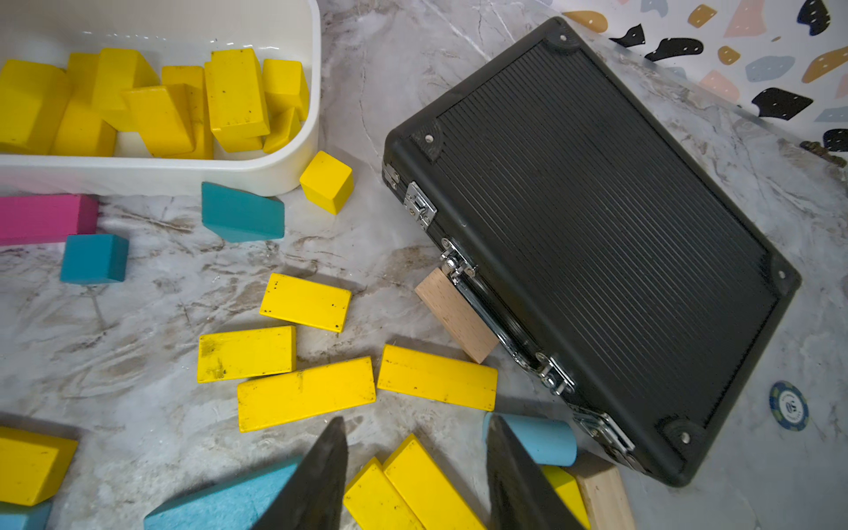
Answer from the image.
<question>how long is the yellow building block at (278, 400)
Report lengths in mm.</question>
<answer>about 91mm</answer>
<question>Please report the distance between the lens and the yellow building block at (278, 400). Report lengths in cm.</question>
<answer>about 20.4cm</answer>
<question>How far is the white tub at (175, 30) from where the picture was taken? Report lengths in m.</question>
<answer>about 0.253m</answer>
